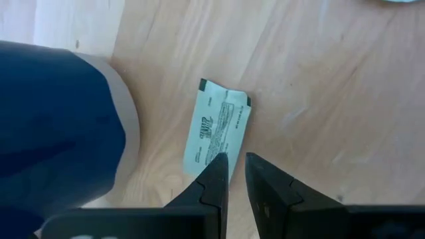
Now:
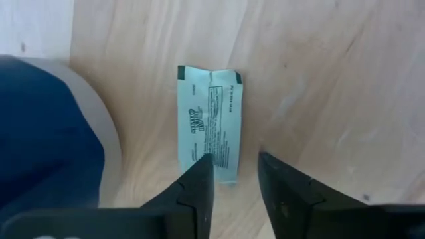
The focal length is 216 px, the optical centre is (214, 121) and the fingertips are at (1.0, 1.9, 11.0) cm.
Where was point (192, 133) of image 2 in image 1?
[200, 138]
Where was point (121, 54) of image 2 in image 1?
[153, 58]
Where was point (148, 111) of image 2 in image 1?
[168, 110]
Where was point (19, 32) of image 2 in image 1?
[77, 30]
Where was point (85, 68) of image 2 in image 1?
[122, 67]
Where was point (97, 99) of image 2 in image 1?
[128, 94]
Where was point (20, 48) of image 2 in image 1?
[75, 45]
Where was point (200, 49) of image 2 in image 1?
[218, 64]
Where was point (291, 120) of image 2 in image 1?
[292, 134]
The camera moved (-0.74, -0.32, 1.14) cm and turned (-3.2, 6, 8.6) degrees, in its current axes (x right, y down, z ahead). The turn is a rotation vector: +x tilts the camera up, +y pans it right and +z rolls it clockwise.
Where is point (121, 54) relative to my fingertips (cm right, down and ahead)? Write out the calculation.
Same point in image 1: (153, 58)
Lens distortion: small
Corrected for the turn = (153, 58) rotated by (3.2, -6, -8.6) degrees = (116, 54)
Parallax in x = 116 - 121 = -5 px, too small to triangulate
Depth by eye ~ 10.9 cm
Right of the camera = (x - centre x) * depth / focal length = (121 - 214) * 10.9 / 216 = -4.7 cm
Down from the camera = (y - centre y) * depth / focal length = (54 - 121) * 10.9 / 216 = -3.4 cm
From the fingertips = (right, down, depth) - fingertips = (-4.7, -3.4, 10.9) - (1.0, 1.9, 11.0) = (-5.7, -5.3, -0.1) cm
Between the fingers? no
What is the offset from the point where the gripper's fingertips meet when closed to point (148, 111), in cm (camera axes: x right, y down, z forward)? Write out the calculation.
Same point in image 1: (168, 110)
Lens distortion: small
Corrected for the turn = (168, 110) rotated by (3.2, -6, -8.6) degrees = (141, 106)
Parallax in x = 141 - 148 = -7 px, too small to triangulate
Depth by eye ~ 11.4 cm
Right of the camera = (x - centre x) * depth / focal length = (148 - 214) * 11.4 / 216 = -3.5 cm
Down from the camera = (y - centre y) * depth / focal length = (111 - 121) * 11.4 / 216 = -0.5 cm
From the fingertips = (right, down, depth) - fingertips = (-3.5, -0.5, 11.4) - (1.0, 1.9, 11.0) = (-4.5, -2.4, 0.4) cm
Between the fingers? no
